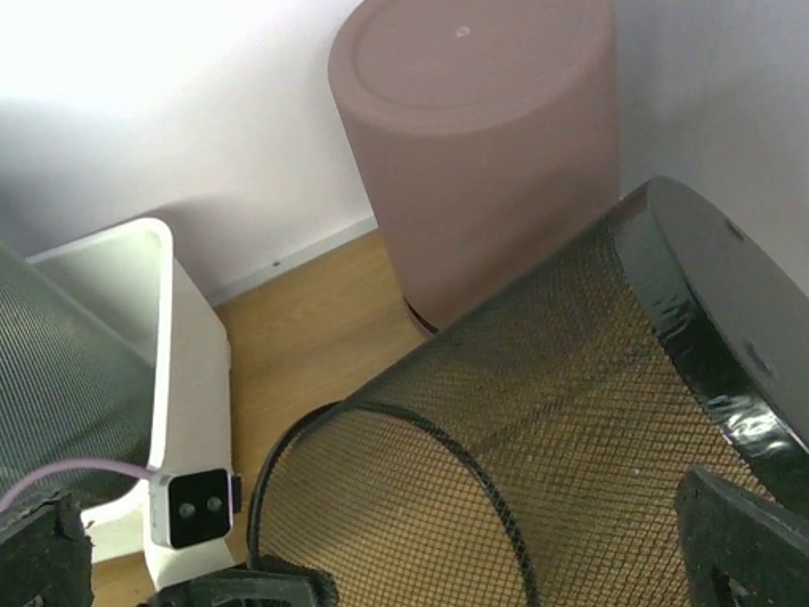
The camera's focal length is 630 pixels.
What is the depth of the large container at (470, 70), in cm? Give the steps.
True size ≈ 17.6 cm
Edges: (361, 171), (615, 81)
Size in pixels = √((615 − 361)² + (171 − 81)²) = 269 px
Depth = focal length × true size / size in pixels = 630 × 17.6 / 269 = 41.2 cm
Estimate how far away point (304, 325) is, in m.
0.674
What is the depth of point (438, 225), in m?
0.441
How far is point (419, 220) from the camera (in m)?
0.448
